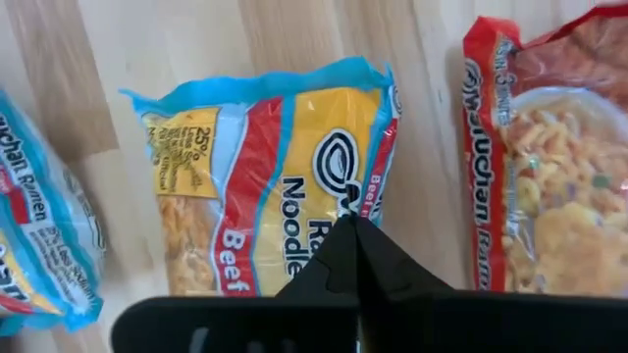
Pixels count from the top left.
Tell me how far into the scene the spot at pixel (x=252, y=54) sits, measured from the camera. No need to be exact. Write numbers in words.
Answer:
Fifteen centimetres
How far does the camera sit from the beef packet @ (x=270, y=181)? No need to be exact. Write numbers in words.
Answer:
Twelve centimetres
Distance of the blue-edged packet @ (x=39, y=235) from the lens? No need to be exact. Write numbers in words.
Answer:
Fifteen centimetres
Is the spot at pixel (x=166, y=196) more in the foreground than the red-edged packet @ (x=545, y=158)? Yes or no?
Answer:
No
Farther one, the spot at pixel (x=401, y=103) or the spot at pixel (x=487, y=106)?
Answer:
The spot at pixel (x=401, y=103)
